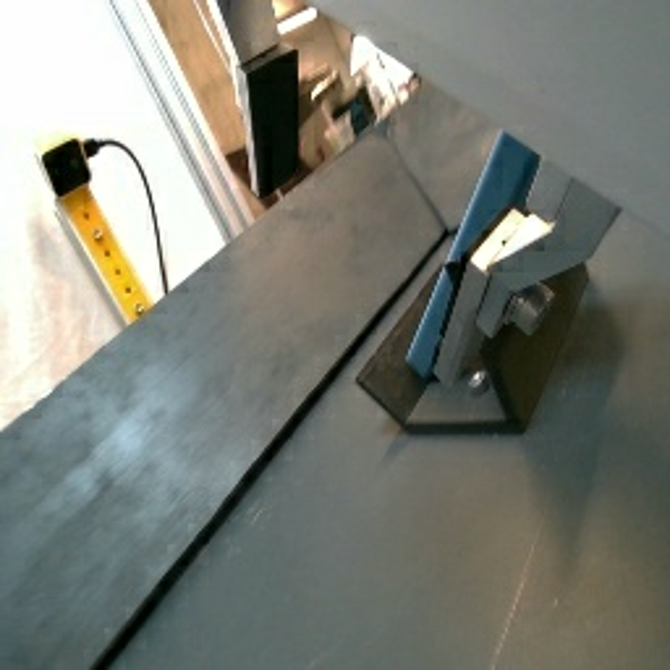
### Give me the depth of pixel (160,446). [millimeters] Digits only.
367

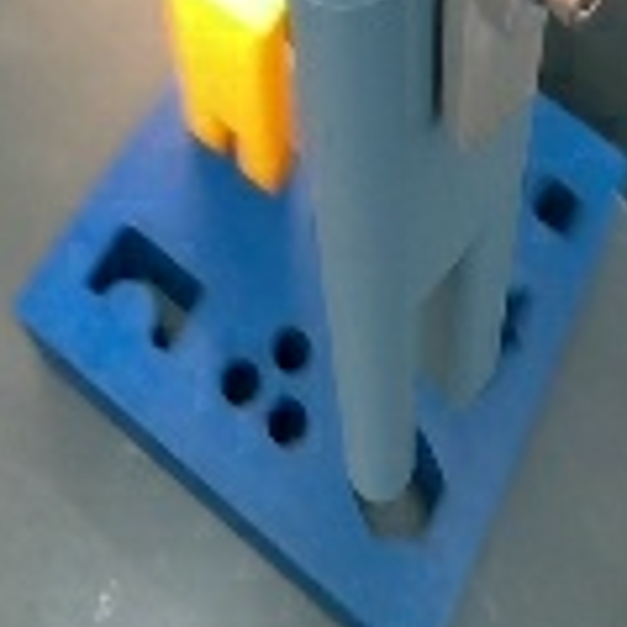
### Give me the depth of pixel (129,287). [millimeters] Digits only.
407

